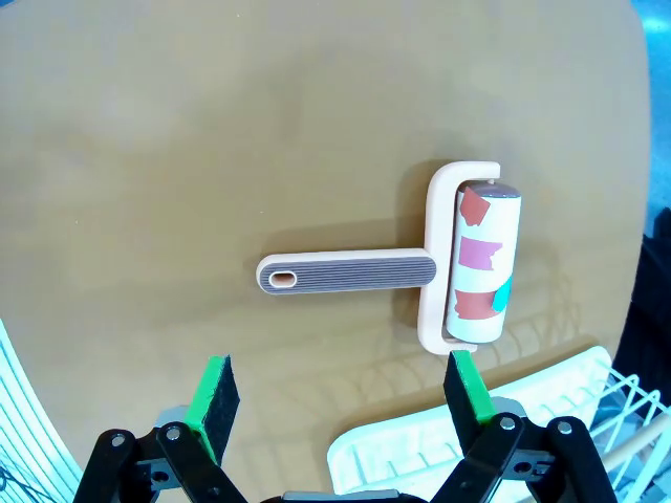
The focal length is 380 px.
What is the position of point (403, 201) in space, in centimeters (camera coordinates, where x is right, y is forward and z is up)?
(4.5, 24.5, 3.7)

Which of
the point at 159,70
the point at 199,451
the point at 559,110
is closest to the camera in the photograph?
the point at 199,451

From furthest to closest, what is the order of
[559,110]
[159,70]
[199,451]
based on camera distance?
1. [559,110]
2. [159,70]
3. [199,451]

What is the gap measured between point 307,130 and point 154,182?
9.8 centimetres

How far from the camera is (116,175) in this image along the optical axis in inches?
7.99

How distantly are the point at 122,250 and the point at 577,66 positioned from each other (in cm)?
36.3

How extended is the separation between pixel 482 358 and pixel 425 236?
0.130m

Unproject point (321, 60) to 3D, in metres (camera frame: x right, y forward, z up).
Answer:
(-0.008, 0.206, 0.118)

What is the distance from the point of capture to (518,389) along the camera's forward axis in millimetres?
311

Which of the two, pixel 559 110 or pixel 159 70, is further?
pixel 559 110

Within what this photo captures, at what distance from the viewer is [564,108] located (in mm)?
244

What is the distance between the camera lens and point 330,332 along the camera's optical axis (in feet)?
0.874

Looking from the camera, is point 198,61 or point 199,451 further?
point 198,61

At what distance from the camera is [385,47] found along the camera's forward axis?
0.689 ft

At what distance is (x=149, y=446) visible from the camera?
0.088 metres

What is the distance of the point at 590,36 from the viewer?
22.7 cm

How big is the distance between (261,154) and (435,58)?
128 mm

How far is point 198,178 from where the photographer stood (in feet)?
0.707

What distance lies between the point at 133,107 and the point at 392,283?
0.195 meters

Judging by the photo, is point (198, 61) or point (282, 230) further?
point (282, 230)

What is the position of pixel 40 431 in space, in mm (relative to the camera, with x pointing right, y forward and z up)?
(-271, 246, -160)

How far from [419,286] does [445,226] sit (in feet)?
0.173

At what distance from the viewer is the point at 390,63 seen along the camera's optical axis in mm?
214
